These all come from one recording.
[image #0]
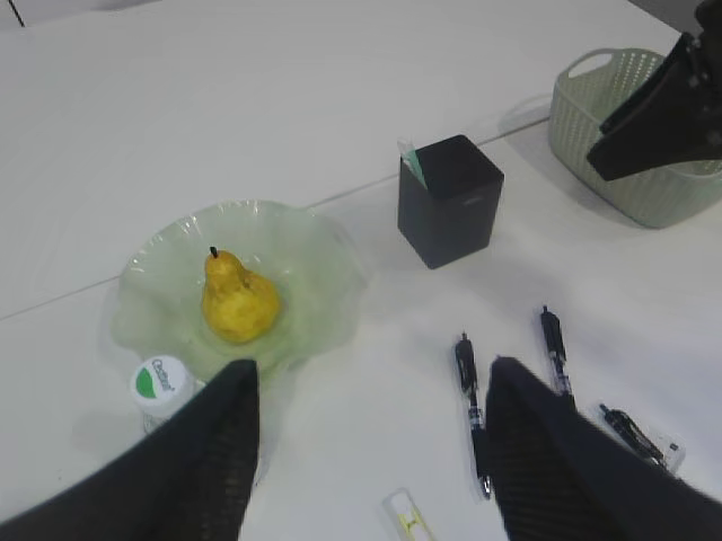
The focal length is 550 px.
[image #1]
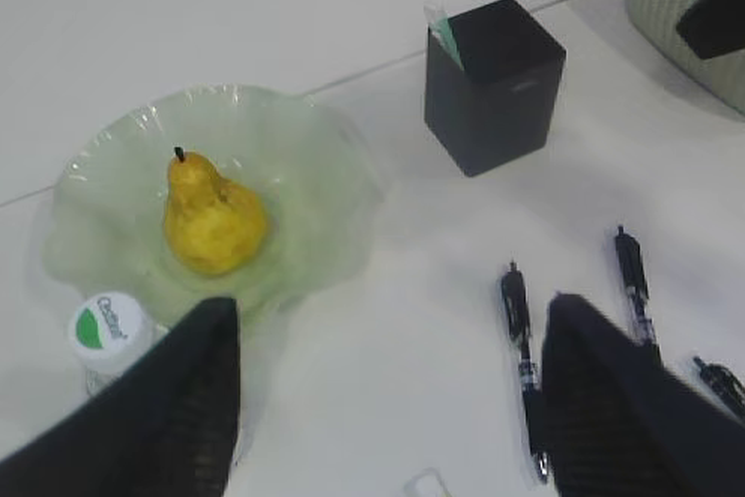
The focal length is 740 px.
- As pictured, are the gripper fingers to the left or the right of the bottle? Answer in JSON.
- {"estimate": "right"}
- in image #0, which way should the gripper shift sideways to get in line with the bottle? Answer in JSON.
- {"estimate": "left"}
